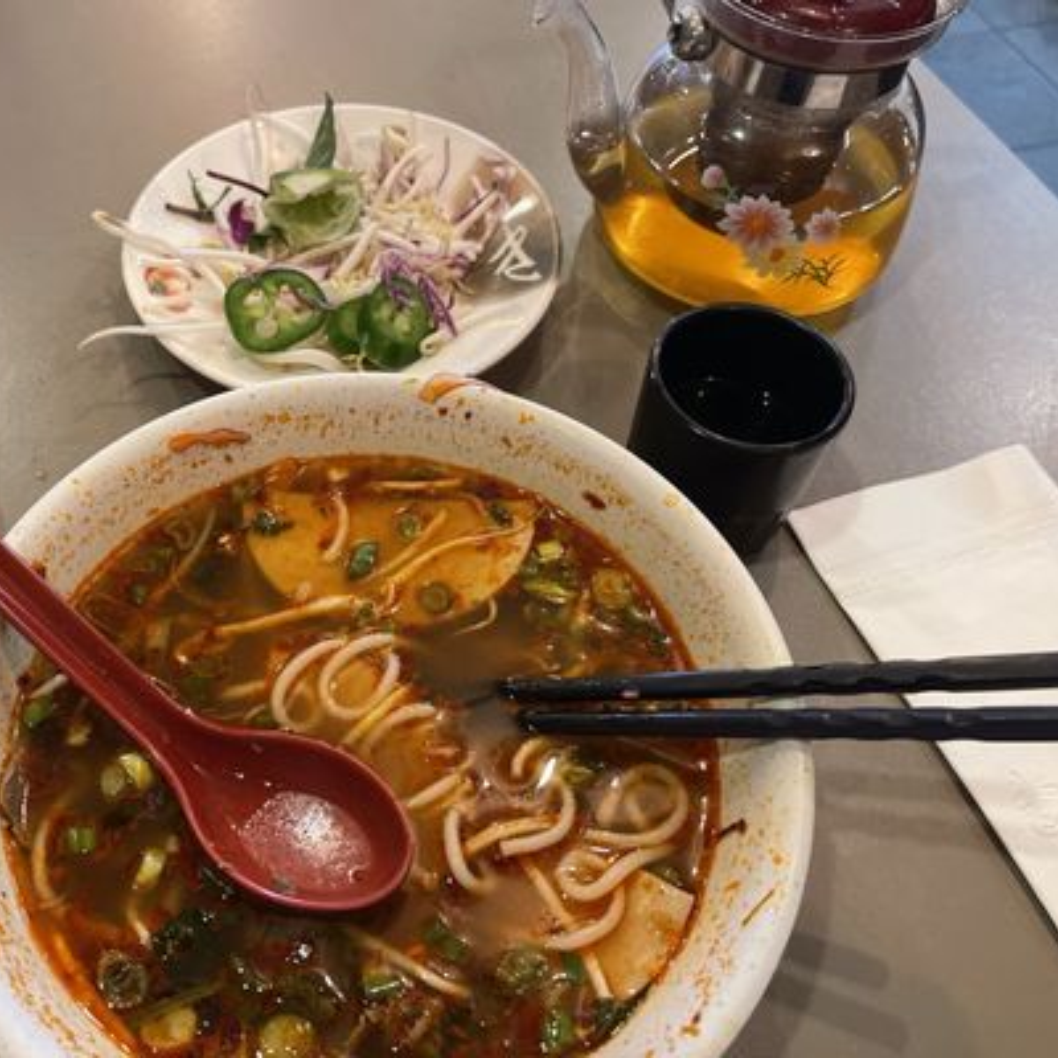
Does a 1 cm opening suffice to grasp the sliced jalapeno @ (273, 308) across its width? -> no
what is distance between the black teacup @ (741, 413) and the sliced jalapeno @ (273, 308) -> around 16.2 cm
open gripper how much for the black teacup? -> around 7.2 cm
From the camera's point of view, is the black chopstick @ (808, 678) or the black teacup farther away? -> the black teacup
